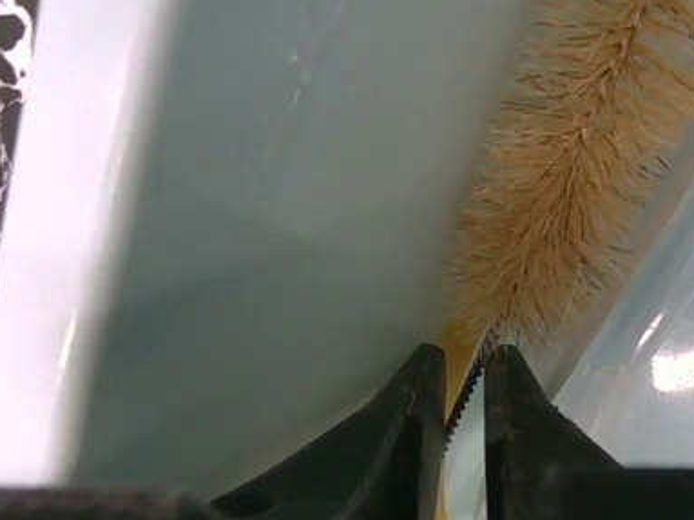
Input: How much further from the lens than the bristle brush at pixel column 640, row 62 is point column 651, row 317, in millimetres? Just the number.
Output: 41
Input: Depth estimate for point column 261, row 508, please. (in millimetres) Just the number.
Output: 75
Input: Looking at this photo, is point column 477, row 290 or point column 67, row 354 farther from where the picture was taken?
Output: point column 477, row 290
